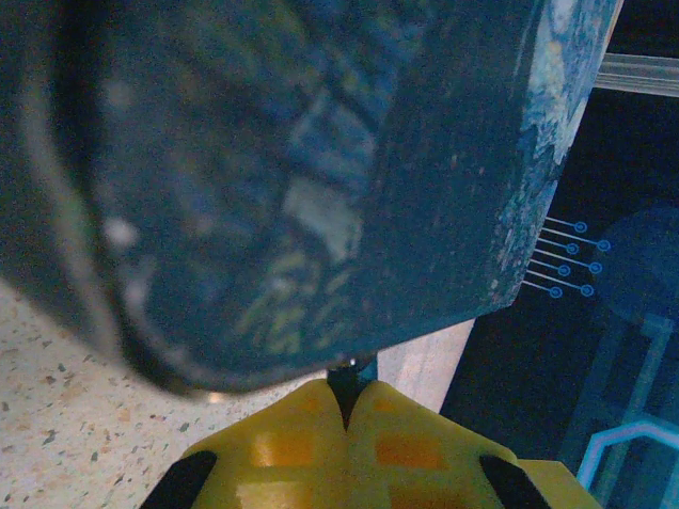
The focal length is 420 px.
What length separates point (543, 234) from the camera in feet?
2.191

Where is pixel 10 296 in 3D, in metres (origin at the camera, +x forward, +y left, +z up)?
(0.080, 0.064, -0.008)

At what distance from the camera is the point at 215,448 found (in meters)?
0.064

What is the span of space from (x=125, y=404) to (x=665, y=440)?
70.0 cm

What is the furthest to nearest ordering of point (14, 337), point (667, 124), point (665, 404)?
point (667, 124) → point (665, 404) → point (14, 337)

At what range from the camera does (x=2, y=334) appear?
82 mm

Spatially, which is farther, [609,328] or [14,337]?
[609,328]

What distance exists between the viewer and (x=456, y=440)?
6.6 cm

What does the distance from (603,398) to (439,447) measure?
66.5 centimetres

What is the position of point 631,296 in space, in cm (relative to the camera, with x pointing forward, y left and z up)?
(60.2, -42.8, -6.1)

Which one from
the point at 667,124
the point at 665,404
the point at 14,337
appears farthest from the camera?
the point at 667,124

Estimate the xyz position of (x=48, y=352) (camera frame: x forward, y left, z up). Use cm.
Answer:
(9.1, 6.4, -2.2)

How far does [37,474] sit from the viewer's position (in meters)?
0.098

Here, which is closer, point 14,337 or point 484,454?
point 484,454

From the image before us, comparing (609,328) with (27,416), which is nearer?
(27,416)

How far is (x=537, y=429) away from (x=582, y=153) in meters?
0.441

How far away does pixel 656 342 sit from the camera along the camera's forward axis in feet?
1.901

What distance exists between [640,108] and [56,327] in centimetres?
80.6

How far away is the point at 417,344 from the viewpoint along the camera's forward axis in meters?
0.372

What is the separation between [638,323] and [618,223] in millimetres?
151

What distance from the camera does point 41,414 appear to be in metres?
0.094

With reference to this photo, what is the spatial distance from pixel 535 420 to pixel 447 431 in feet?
2.157

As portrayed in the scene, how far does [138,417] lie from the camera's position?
0.119 meters
